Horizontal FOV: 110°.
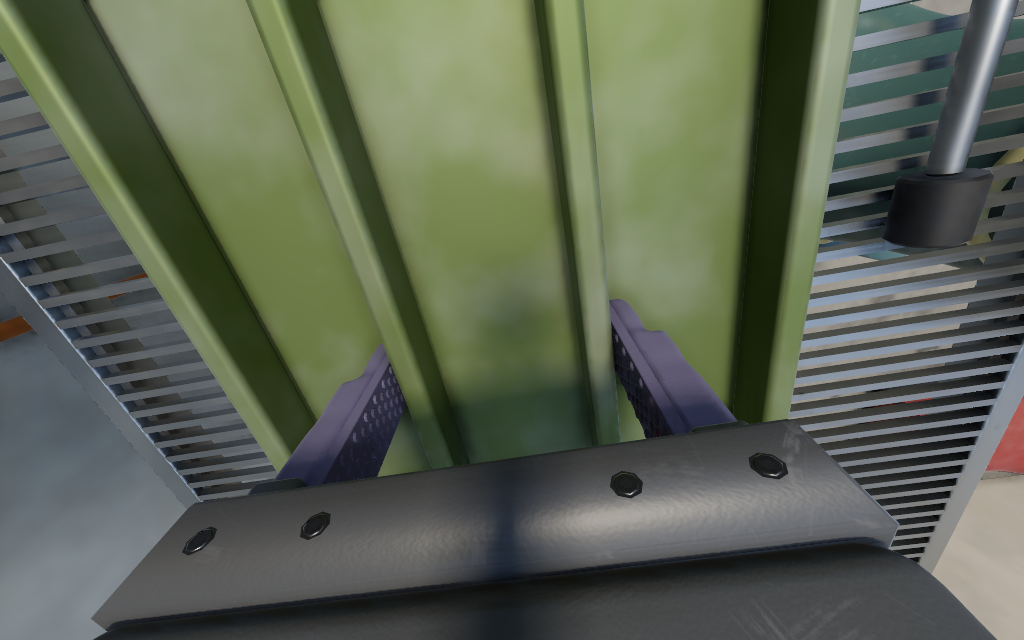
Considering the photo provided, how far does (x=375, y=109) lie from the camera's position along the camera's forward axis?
116mm

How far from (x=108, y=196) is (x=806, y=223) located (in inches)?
8.02

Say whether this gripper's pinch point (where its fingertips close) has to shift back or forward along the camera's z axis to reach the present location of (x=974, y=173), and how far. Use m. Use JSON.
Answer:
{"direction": "forward", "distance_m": 0.031}

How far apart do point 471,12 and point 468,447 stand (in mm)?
169

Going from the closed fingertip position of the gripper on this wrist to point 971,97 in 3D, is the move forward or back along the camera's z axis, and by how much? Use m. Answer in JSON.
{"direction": "forward", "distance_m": 0.020}

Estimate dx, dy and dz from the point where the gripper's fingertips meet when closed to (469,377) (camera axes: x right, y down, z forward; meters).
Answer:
(-0.016, 0.017, 0.008)

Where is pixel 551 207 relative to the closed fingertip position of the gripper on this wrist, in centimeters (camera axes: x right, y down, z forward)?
(1.7, -4.8, -2.3)

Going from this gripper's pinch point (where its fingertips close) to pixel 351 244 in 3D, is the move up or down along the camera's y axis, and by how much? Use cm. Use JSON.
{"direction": "up", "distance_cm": 3.1}

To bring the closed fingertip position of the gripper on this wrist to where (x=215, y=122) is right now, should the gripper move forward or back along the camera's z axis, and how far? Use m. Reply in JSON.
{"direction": "back", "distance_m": 0.035}

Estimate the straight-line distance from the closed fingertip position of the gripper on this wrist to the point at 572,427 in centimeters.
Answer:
5.7

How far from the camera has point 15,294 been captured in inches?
9.49

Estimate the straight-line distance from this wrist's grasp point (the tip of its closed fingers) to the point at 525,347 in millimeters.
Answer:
10

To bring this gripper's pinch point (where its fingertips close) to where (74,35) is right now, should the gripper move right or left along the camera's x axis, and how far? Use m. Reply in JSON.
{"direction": "left", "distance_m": 0.116}

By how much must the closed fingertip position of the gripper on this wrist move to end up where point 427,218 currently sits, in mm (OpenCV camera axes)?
(-27, -45, -21)

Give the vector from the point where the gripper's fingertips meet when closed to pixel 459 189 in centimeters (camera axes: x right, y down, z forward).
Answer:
(-1.5, -5.4, -2.6)

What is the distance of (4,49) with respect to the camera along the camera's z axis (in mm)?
90

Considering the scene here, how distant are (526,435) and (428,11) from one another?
0.538 feet

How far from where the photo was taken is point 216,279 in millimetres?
130

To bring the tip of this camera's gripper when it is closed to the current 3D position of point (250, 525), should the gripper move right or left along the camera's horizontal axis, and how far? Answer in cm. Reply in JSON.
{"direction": "left", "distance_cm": 4.2}

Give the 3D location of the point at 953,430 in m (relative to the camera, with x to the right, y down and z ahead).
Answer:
(0.358, 0.090, 0.296)
